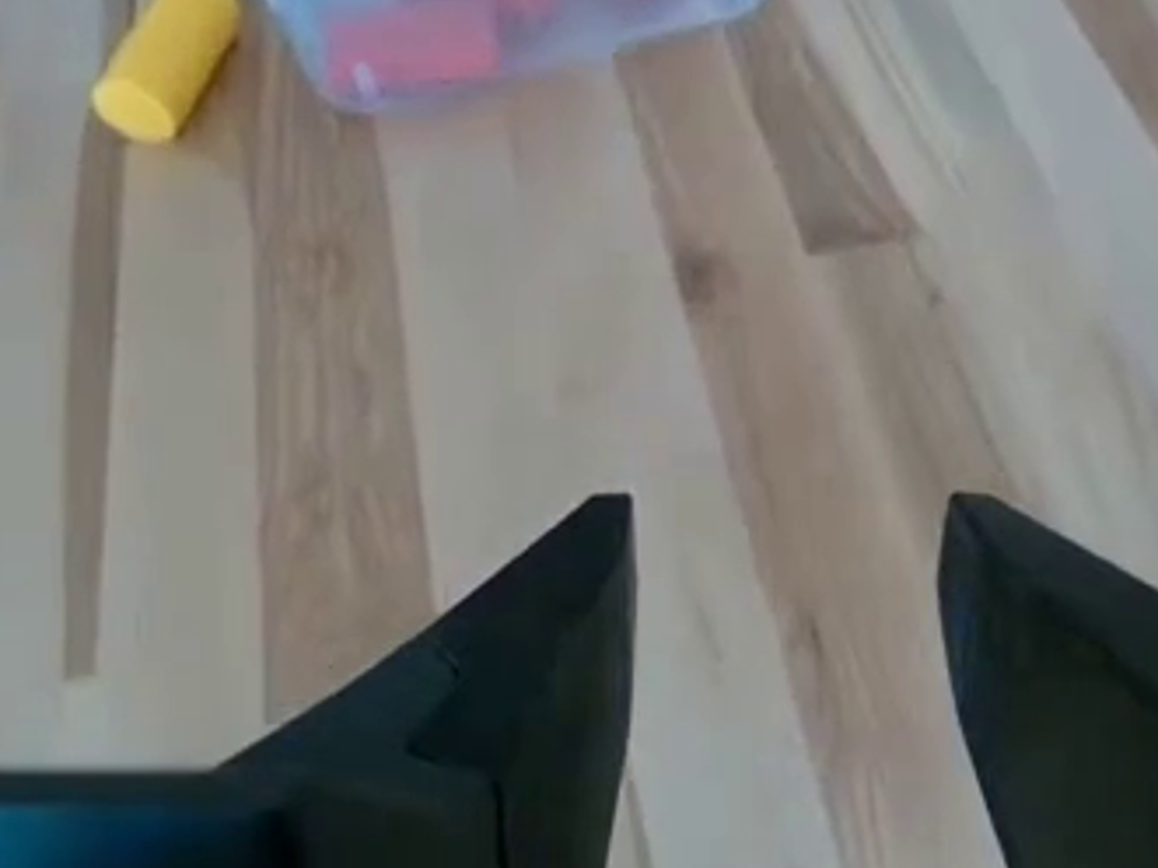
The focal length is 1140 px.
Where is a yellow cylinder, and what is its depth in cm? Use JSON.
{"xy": [173, 47], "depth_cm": 39.9}
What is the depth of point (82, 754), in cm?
28.5
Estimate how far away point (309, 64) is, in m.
0.39
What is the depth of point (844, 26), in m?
0.43
